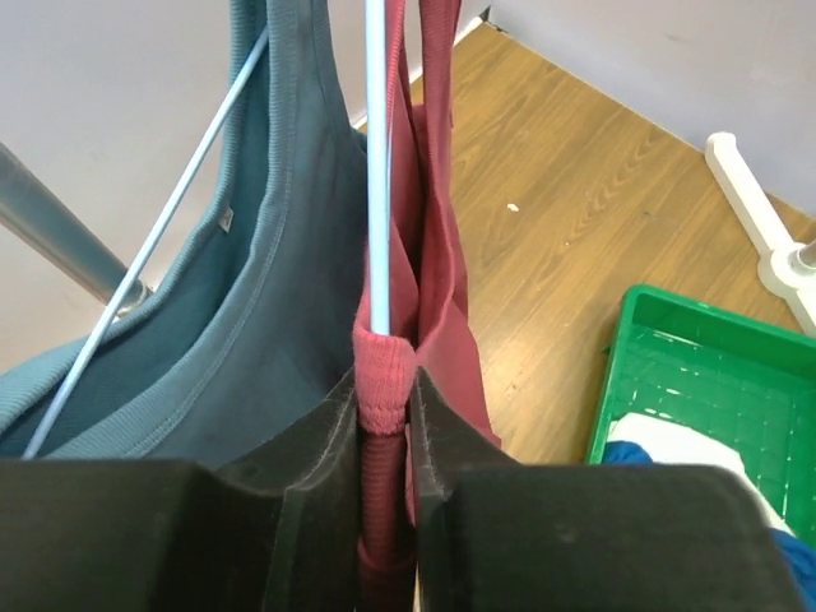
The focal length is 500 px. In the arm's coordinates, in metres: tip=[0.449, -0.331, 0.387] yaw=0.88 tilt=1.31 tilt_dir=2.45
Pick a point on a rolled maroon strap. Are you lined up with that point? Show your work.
Rolled maroon strap: pixel (385, 371)
Spot straight below the gripper: (389, 375)
Gap right in the picture ≈ 0.000 m
Gap up in the picture ≈ -0.011 m
Picture right, in the arm's axes = (cos(yaw), sin(yaw)) = (cos(0.88), sin(0.88)) = (0.637, 0.771)
Picture up, in the arm's axes = (-sin(yaw), cos(yaw)) = (-0.771, 0.637)
Move = gap right × picture right + gap up × picture up = 0.000 × (0.637, 0.771) + (-0.011) × (-0.771, 0.637) = (0.008, -0.007) m
Goal = tip + move = (0.449, -0.331) + (0.008, -0.007) = (0.457, -0.338) m
Distance to move = √(0.008² + (-0.007)²) = 0.011 m
Lined up (within 0.02 m)? 0.011 < 0.02, so yes
